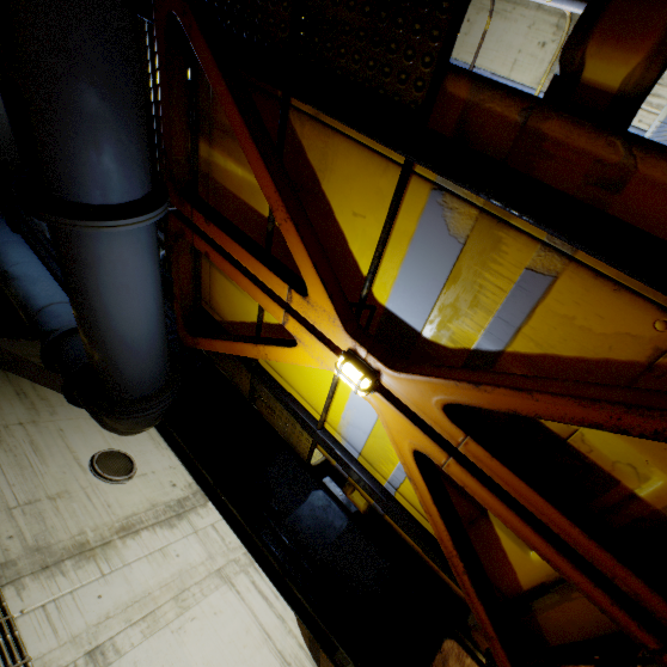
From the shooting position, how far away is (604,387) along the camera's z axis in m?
1.08

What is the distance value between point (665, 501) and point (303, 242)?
157 cm

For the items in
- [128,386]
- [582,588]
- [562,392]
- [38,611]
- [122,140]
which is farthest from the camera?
[38,611]

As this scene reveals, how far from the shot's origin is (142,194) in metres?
1.91

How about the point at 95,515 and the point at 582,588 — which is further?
the point at 95,515

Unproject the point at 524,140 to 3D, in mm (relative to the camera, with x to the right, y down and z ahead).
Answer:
(544, -550, 1058)

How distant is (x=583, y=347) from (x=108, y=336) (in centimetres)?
240

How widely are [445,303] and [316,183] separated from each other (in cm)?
77

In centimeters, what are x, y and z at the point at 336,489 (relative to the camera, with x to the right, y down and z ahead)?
(3, 122, 301)

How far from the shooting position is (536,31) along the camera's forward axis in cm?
794

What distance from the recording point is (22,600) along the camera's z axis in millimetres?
5091

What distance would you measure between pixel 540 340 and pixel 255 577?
7940 mm

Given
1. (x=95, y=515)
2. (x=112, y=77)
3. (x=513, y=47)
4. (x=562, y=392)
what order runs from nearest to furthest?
1. (x=562, y=392)
2. (x=112, y=77)
3. (x=95, y=515)
4. (x=513, y=47)

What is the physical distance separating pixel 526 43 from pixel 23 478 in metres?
12.8

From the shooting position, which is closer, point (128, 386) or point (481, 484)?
point (481, 484)

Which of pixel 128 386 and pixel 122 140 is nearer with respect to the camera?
pixel 122 140

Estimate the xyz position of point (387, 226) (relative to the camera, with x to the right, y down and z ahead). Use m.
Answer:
(0.21, -0.41, 1.45)

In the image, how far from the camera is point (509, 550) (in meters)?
1.71

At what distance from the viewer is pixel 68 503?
650cm

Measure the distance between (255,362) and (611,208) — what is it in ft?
7.08

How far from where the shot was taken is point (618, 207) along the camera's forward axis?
0.97 metres

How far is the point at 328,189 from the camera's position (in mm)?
1639

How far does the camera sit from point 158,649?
548 cm
